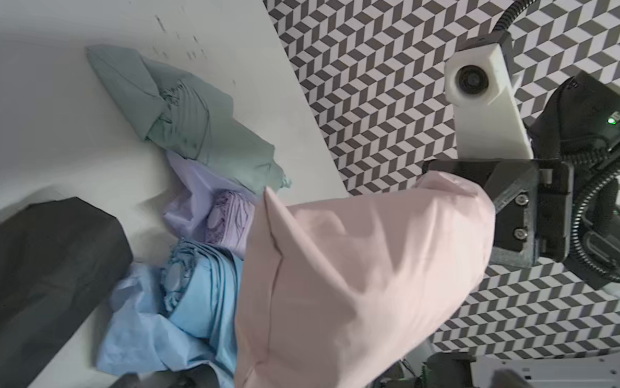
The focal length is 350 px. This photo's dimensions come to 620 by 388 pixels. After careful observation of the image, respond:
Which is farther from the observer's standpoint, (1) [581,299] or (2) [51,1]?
(1) [581,299]

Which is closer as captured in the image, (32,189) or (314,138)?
(32,189)

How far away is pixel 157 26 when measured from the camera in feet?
1.308

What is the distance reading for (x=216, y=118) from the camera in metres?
0.353

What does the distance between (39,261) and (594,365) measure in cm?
56.1

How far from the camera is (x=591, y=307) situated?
71.0cm

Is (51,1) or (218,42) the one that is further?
(218,42)

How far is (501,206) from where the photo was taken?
211mm

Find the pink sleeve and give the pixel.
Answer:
(343, 292)

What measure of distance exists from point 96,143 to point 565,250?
0.356 meters

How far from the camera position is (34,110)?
252 mm

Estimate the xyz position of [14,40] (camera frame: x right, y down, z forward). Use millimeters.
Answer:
(-228, -110, 255)

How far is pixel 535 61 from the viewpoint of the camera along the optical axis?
600mm

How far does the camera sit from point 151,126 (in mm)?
309

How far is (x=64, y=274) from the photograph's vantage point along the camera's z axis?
21.1 centimetres

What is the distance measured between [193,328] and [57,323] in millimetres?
100

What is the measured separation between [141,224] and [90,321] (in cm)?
8.2

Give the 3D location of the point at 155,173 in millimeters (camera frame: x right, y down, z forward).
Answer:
(-148, -18, 328)
